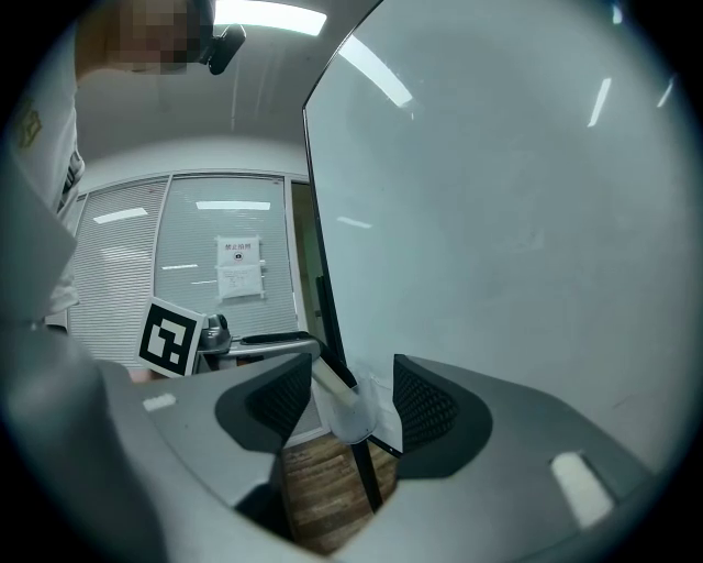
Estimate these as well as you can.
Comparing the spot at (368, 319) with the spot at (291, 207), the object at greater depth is the spot at (291, 207).
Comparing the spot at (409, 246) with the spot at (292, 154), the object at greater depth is the spot at (292, 154).
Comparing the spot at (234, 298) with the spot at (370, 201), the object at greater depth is the spot at (234, 298).
